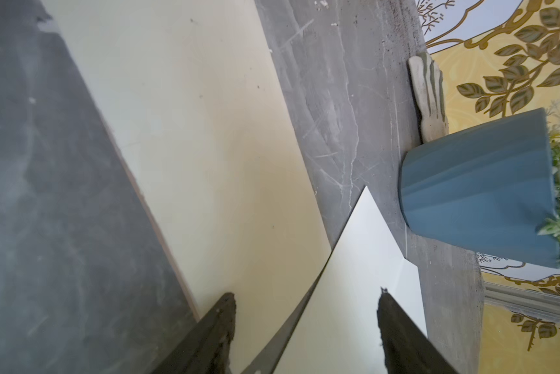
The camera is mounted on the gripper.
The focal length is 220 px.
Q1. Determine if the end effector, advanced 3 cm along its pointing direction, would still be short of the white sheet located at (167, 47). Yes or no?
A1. Yes.

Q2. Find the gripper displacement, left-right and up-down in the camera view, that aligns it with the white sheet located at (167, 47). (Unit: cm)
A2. 6.5 cm left, 9.4 cm up.

